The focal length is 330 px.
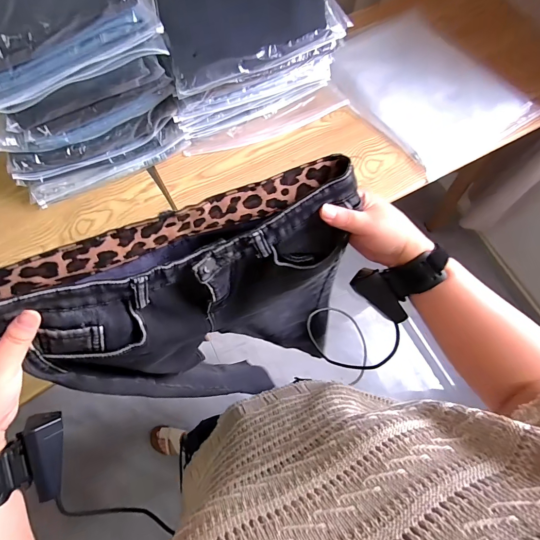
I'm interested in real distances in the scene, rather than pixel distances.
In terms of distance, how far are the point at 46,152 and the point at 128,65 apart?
9.92 inches

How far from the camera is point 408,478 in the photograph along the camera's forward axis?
21.3 cm

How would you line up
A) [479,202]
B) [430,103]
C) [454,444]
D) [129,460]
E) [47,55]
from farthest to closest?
1. [479,202]
2. [129,460]
3. [430,103]
4. [47,55]
5. [454,444]

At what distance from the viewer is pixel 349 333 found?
4.716 ft

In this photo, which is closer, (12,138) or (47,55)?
(47,55)

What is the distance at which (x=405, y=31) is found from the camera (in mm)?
946

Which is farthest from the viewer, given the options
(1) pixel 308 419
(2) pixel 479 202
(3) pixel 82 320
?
(2) pixel 479 202

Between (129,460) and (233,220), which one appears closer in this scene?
(233,220)

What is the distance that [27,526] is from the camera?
27.1cm

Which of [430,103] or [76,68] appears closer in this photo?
[76,68]

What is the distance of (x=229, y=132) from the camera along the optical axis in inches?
33.47

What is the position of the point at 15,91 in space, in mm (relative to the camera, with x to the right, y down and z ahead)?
(-455, -319, 568)

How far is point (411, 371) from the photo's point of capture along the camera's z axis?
145.1cm

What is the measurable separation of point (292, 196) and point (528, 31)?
48.98 inches

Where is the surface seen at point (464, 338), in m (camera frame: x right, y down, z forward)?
(0.209, 0.075, 0.376)

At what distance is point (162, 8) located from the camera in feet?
2.178

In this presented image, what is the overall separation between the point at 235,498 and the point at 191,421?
4.022ft

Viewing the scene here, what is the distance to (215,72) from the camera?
2.191 feet

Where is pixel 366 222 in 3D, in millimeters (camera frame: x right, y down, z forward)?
(93, -46, 334)

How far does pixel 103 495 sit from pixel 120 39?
4.453ft

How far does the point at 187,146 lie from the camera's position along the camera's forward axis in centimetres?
82.7

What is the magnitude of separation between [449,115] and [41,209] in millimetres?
1046

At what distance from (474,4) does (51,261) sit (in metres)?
1.329
